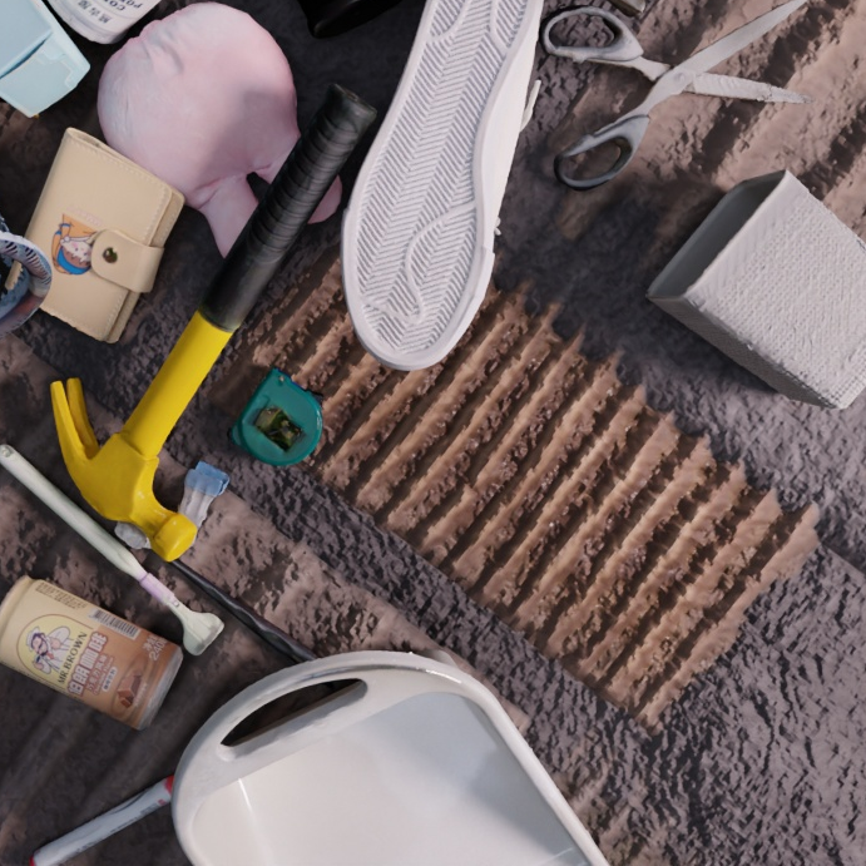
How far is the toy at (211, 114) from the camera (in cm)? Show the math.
Edge pixels: (130, 38), (274, 180)
Real size parallel to the image plane: about 12.4 cm
Size in the image = sqrt((274 - 130)^2 + (180 - 38)^2) = 202 px
Focal length: about 1150 px
Distance from the camera = focal length * real size / size in the image = 1150 * 12.4 / 202 = 70.6 cm
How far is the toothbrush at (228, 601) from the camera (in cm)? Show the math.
Edge pixels: (115, 525), (307, 660)
Real size parallel to the image plane: about 15.3 cm
Size in the image = sqrt((307 - 115)^2 + (660 - 525)^2) = 235 px
Distance from the camera = focal length * real size / size in the image = 1150 * 15.3 / 235 = 74.9 cm
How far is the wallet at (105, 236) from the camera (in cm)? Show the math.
Edge pixels: (125, 157), (61, 321)
Real size parallel to the image plane: about 11.0 cm
Size in the image = sqrt((125 - 61)^2 + (321 - 157)^2) = 176 px
Distance from the camera = focal length * real size / size in the image = 1150 * 11.0 / 176 = 71.9 cm
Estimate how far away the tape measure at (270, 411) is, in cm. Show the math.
Edge pixels: (305, 389), (258, 460)
Real size parallel to the image plane: about 5.4 cm
Size in the image = sqrt((305 - 258)^2 + (460 - 389)^2) = 85 px
Distance from the camera = focal length * real size / size in the image = 1150 * 5.4 / 85 = 73.1 cm
